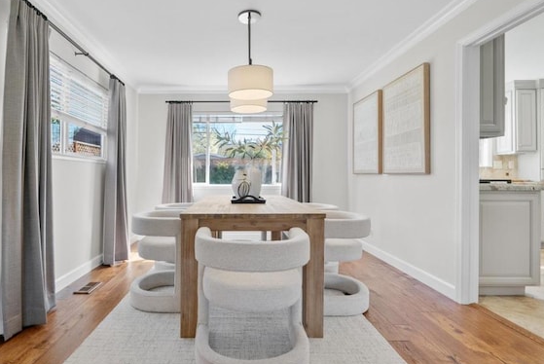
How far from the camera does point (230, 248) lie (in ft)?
4.81

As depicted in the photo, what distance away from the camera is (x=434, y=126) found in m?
2.95

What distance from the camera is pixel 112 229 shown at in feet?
12.0

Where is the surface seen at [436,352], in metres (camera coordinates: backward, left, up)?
(-1.83, -0.90, -0.94)

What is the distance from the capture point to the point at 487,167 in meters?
5.33

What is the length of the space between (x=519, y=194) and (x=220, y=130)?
3.96 metres

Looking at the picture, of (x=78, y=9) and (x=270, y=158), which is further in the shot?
(x=270, y=158)

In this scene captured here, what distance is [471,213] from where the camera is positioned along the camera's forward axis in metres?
2.55

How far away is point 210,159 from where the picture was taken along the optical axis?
5.28 meters

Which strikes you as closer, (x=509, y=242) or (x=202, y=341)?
(x=202, y=341)

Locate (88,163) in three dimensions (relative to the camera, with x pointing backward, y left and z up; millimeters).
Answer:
(-3400, 1825, 190)

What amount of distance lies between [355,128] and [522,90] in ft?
8.36

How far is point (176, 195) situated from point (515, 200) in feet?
13.3

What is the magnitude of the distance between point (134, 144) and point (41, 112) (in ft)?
8.86

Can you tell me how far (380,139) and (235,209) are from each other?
2.47 meters

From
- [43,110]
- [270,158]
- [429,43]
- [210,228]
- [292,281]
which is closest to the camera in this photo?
[292,281]

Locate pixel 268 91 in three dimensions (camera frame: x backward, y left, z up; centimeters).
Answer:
(-264, 3, 71)

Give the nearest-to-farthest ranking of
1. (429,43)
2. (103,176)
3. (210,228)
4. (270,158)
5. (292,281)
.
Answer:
1. (292,281)
2. (210,228)
3. (429,43)
4. (103,176)
5. (270,158)

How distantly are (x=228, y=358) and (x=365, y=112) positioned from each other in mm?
3650

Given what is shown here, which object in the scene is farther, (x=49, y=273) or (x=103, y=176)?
(x=103, y=176)

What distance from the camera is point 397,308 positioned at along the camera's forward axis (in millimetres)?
2483

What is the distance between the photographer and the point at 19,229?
2.08m

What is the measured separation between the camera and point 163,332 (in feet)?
6.77
